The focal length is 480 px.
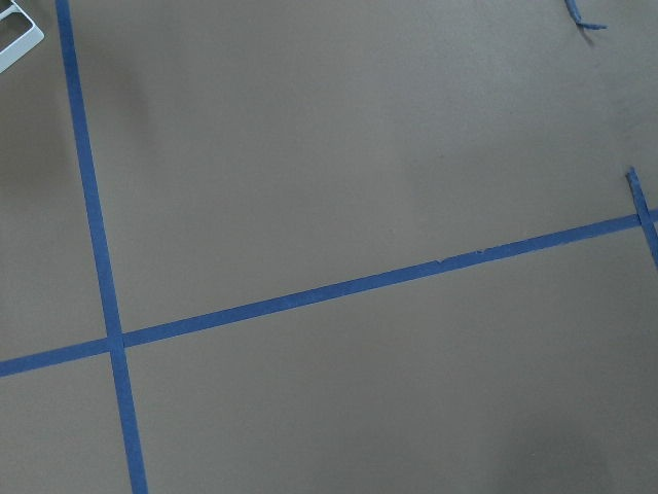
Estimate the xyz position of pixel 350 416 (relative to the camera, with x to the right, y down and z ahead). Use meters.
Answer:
(0.014, 0.115, 0.330)

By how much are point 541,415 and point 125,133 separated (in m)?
0.363

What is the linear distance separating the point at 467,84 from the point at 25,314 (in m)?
0.367

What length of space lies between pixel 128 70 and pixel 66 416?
0.252 m

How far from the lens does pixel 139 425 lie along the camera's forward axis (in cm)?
32.1

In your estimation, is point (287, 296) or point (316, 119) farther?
point (316, 119)

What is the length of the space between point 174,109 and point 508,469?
0.354 metres

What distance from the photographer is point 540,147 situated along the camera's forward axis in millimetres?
373

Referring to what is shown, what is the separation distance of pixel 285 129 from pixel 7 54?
8.33 inches

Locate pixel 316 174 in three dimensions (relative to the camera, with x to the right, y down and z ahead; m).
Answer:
(-0.010, -0.056, 0.358)

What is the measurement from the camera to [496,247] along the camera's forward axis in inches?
14.06

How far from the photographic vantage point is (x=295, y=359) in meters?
0.334

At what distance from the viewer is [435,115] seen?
372mm

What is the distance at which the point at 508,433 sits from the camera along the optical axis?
33.5 centimetres

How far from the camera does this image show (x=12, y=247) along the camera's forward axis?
0.335 m

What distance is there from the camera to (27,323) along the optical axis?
1.074 ft

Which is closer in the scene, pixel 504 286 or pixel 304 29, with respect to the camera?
pixel 504 286

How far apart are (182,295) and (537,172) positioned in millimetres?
281

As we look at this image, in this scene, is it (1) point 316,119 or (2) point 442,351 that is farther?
(1) point 316,119

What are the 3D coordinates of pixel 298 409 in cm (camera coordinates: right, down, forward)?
(-2.1, 11.0, 32.9)

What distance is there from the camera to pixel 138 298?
33.5cm
